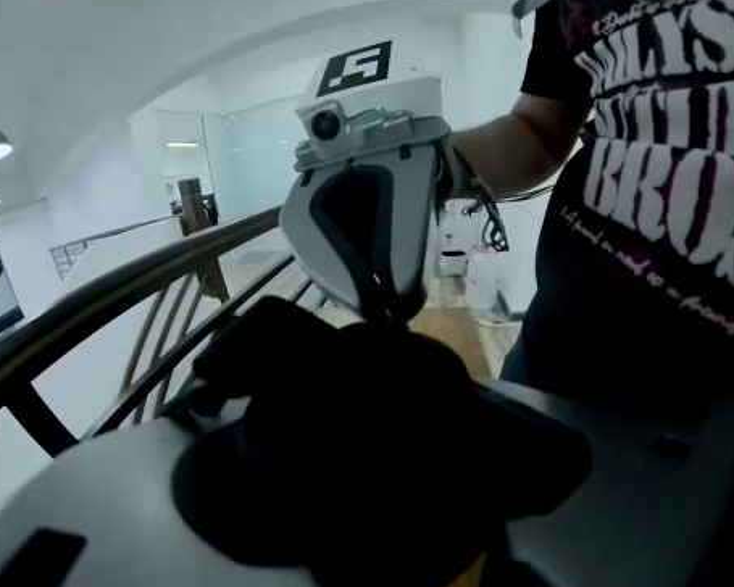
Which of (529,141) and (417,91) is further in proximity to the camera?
(529,141)

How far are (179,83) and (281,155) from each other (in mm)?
1903

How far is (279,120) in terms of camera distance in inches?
118.62

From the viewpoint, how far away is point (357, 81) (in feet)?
0.370

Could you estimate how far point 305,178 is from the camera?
0.138 meters

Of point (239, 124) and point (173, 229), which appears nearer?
point (173, 229)

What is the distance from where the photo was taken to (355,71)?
0.380 feet

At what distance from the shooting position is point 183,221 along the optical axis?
1.914 meters

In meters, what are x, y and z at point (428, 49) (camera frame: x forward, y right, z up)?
(2.058, 0.734, 2.981)

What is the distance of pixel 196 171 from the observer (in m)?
3.101

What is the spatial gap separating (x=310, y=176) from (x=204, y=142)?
4.446 metres

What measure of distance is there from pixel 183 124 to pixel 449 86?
3.779 m

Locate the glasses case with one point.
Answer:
[362, 482]

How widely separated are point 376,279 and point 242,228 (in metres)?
0.742

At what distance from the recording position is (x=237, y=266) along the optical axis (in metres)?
3.383

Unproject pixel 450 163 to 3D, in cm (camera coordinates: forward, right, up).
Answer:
(13.0, 5.1, 7.9)

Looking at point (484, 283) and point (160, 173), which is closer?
point (484, 283)

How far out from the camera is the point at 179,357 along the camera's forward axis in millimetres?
509
